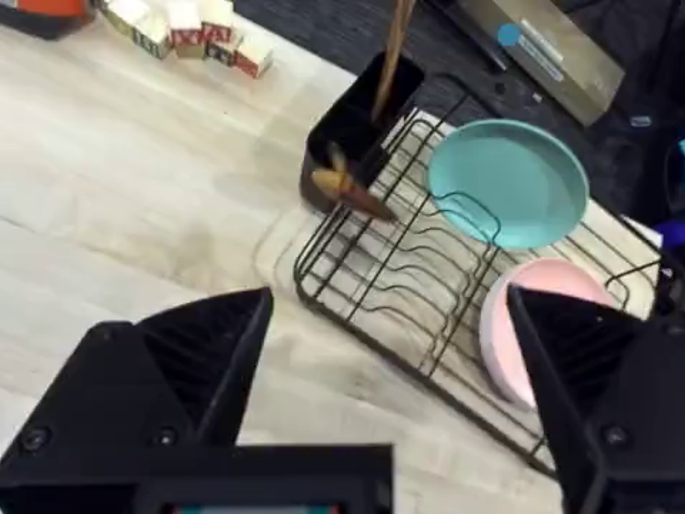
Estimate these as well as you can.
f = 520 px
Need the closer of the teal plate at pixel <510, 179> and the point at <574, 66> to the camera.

The teal plate at pixel <510, 179>

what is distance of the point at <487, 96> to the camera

Around 1773mm

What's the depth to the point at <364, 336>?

Around 559mm

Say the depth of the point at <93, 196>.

Around 529mm

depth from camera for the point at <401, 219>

Around 609mm

